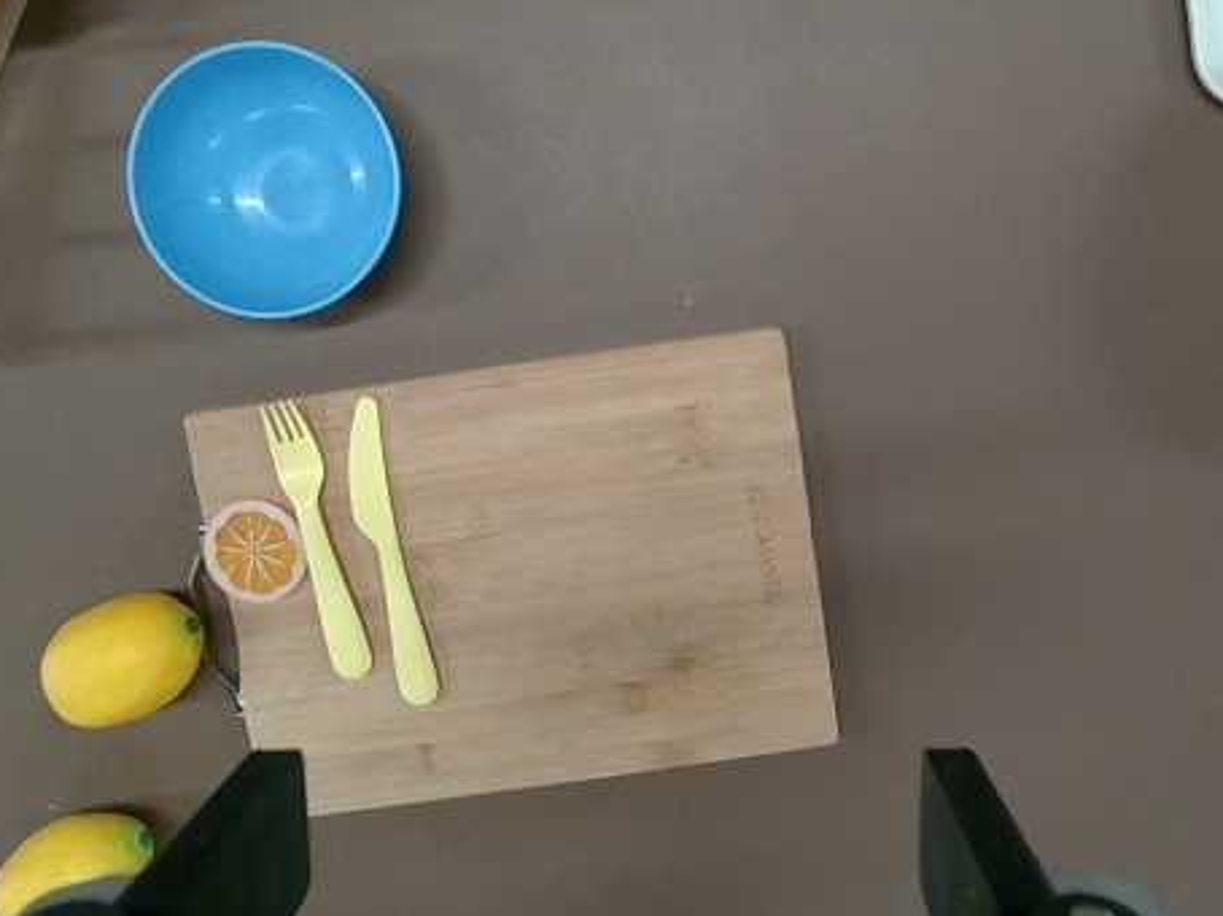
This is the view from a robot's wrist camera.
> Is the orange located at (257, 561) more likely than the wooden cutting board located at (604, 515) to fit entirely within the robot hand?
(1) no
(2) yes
2
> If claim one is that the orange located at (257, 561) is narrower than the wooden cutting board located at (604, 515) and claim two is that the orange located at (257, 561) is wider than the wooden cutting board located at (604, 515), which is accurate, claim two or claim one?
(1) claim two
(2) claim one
2
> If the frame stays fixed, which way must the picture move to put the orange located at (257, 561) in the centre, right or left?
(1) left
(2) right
2
